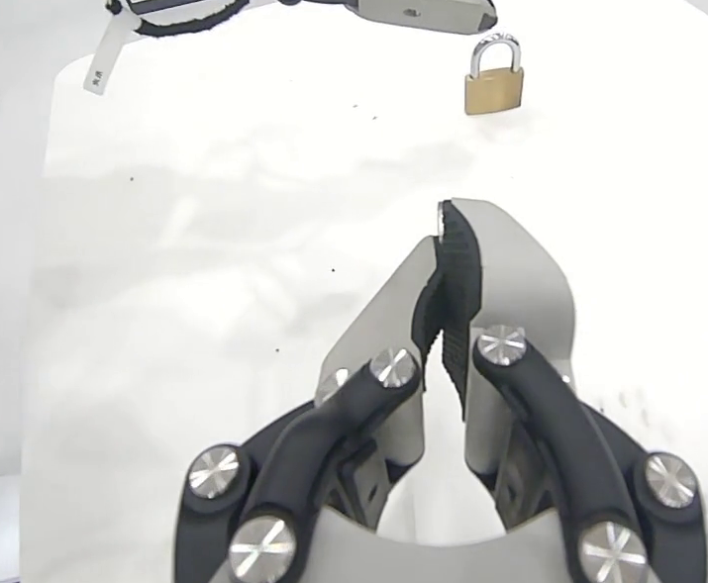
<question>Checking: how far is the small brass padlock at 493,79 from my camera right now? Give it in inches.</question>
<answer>That's 12.7 in.</answer>
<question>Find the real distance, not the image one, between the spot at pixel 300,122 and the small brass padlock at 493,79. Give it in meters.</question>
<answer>Looks like 0.156 m.</answer>
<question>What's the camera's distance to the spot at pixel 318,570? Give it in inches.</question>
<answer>It's about 2.5 in away.</answer>
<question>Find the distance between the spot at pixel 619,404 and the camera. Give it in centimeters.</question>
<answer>Maybe 22.2 cm.</answer>
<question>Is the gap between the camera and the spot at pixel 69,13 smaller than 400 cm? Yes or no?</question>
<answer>Yes</answer>
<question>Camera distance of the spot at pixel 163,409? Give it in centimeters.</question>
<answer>27.0 cm, roughly.</answer>
